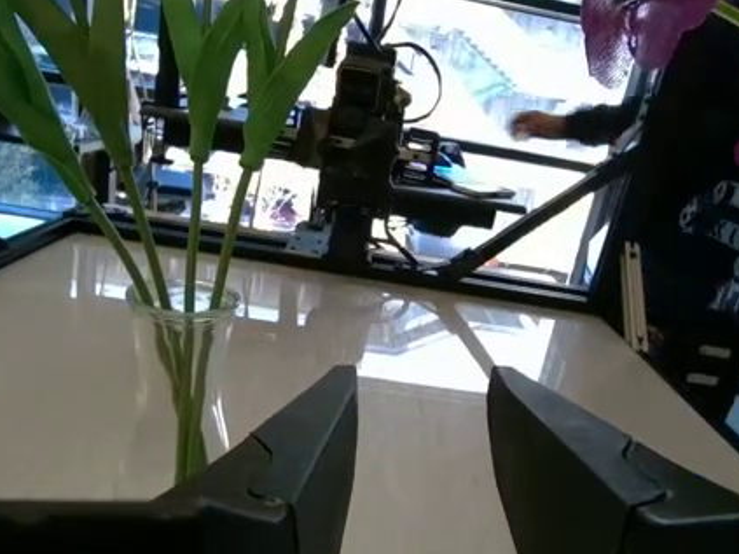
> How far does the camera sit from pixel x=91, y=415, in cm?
39.3cm
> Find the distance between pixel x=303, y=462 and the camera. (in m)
0.066m
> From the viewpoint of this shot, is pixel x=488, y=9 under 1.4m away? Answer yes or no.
No
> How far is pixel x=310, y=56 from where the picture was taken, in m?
0.261m
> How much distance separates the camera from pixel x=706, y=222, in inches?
30.1in
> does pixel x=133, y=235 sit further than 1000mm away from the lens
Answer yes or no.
No
